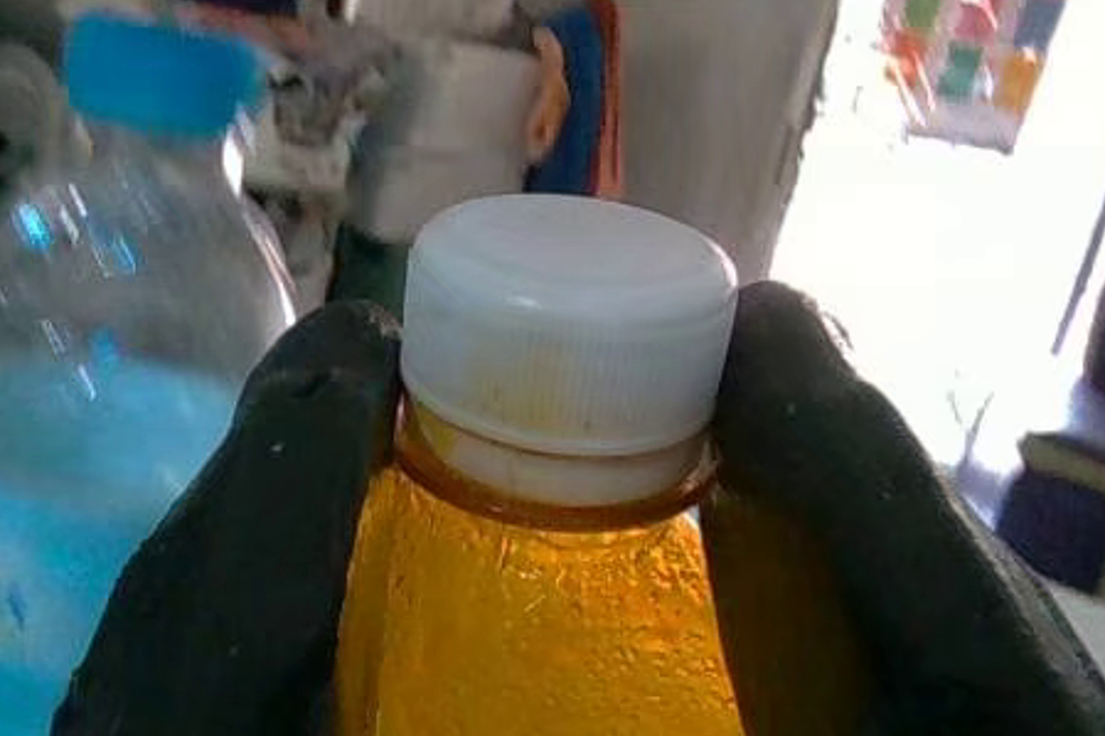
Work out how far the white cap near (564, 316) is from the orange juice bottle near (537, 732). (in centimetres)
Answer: 4.0
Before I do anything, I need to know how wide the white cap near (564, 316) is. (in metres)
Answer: 0.026
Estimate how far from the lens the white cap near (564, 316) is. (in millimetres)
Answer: 74
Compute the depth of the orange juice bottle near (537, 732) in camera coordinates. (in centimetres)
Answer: 8.8
